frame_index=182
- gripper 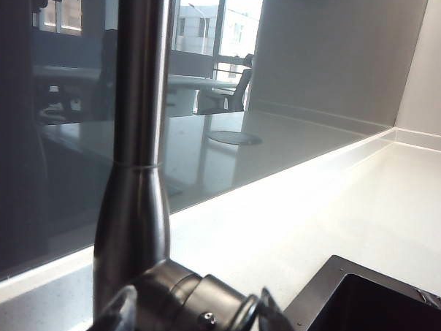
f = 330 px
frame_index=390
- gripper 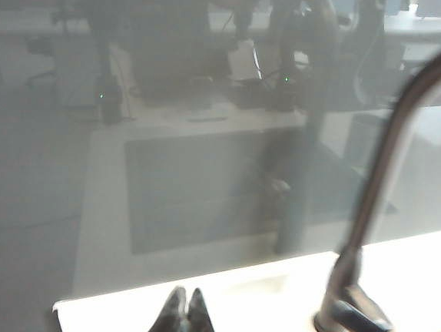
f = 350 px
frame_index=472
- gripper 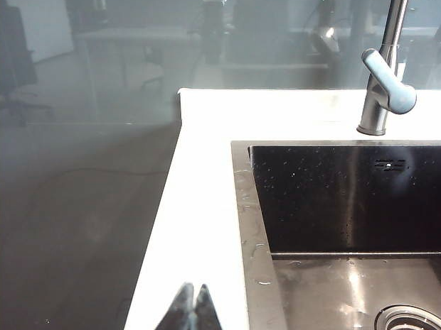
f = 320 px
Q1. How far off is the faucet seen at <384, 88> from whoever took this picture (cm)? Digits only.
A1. 46

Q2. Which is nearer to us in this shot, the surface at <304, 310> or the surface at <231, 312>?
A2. surface at <231, 312>

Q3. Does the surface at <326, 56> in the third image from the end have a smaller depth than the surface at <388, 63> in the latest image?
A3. No

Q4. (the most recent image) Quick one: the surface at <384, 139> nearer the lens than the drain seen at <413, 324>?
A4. No

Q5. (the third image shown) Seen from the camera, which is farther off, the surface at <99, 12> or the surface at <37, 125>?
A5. surface at <37, 125>

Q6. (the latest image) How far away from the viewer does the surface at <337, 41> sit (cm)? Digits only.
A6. 57

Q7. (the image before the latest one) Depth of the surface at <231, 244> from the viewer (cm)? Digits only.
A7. 45

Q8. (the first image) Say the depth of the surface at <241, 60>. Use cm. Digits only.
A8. 37

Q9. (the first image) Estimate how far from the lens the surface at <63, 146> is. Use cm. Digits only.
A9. 22

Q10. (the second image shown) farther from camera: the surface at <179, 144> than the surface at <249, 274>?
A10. No

